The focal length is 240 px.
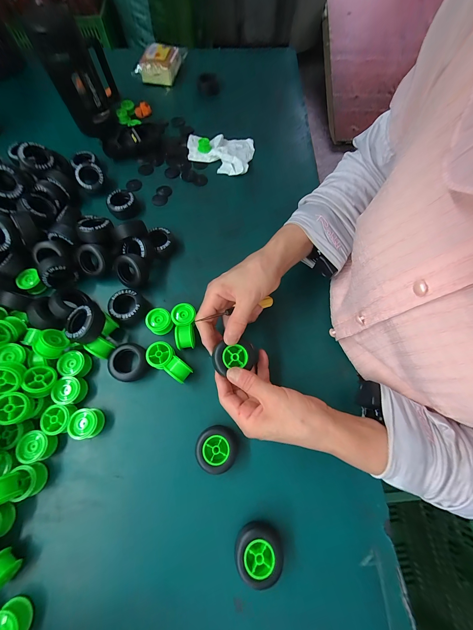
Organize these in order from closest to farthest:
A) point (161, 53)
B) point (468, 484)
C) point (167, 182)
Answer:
point (468, 484), point (167, 182), point (161, 53)

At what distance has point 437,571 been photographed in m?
0.680

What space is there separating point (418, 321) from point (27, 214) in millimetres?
493

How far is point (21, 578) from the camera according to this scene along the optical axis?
0.252 metres

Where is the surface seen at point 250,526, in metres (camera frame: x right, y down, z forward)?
(0.015, 0.227, 0.260)

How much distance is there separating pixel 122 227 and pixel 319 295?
12.01 inches

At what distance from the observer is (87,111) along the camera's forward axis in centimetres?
45.6

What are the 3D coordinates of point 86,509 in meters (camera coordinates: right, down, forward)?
(-0.172, 0.223, 0.278)

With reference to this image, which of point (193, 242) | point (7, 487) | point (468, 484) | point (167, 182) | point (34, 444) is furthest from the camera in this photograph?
point (167, 182)

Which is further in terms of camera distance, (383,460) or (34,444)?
(34,444)

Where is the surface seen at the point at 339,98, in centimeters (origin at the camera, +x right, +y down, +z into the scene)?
(57.2, -120.7, 135.1)

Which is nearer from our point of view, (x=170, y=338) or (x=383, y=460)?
(x=383, y=460)

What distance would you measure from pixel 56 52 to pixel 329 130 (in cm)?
145.2

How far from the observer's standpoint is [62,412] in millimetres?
291

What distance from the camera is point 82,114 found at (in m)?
0.456

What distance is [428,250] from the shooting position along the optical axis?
18.9 centimetres

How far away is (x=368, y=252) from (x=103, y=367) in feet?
1.147

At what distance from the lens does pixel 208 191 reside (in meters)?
0.451

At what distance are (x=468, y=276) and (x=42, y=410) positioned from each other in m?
0.440

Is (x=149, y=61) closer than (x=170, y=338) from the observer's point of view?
No

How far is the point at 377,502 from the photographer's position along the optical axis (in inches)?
10.86

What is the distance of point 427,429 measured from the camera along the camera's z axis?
25.2cm

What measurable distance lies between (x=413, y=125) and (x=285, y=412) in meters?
0.287
